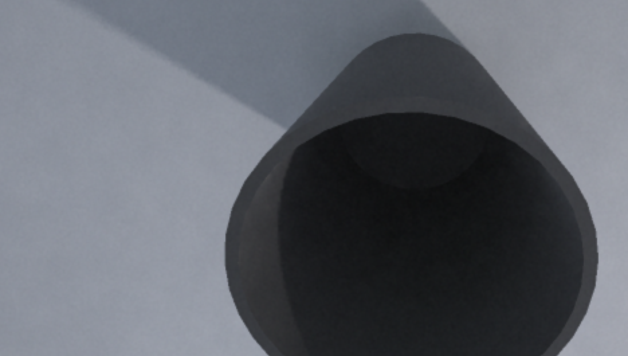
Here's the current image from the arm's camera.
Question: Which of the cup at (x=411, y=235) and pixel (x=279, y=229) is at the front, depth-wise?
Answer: pixel (x=279, y=229)

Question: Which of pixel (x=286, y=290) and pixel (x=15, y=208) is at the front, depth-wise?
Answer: pixel (x=286, y=290)

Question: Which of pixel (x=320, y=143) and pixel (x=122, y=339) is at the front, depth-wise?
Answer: pixel (x=320, y=143)

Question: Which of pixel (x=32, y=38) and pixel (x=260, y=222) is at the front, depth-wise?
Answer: pixel (x=260, y=222)

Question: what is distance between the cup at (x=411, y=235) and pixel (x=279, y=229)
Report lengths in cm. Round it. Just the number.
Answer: 6

